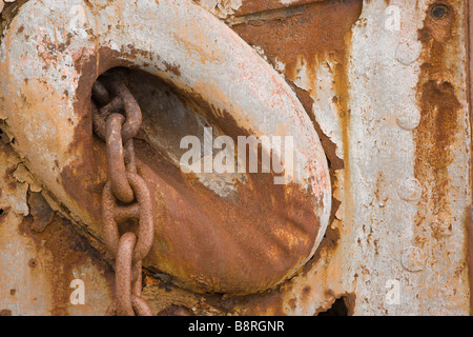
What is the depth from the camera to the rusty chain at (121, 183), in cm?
163.7
